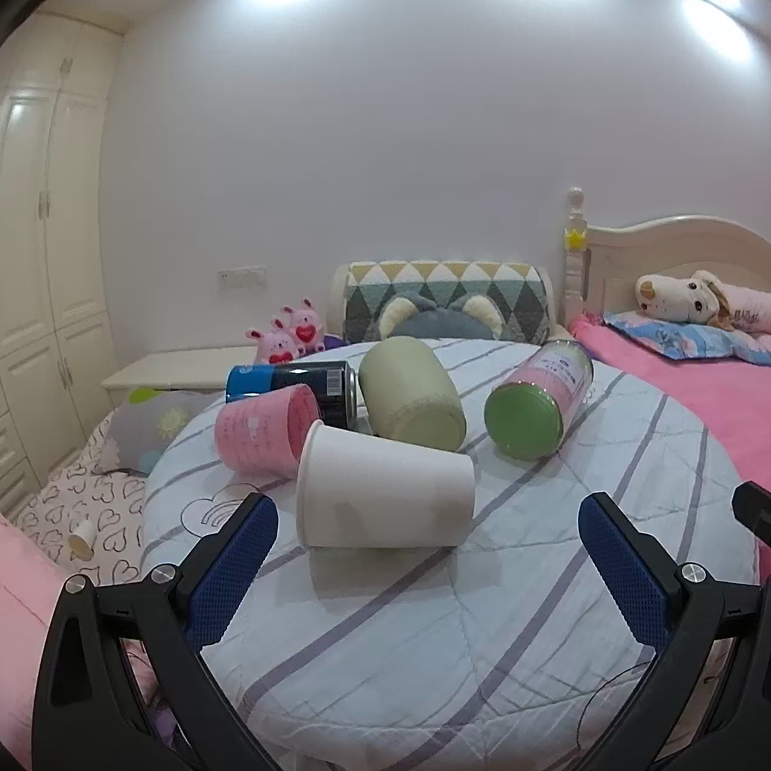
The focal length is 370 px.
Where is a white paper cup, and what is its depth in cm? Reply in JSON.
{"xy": [366, 491], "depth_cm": 16.8}
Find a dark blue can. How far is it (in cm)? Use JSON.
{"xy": [333, 381], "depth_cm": 29.5}
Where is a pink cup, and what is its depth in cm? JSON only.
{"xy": [260, 432], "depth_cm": 22.7}
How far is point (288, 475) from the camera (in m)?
0.24
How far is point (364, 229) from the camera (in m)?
1.22
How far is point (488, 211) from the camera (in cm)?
118.1
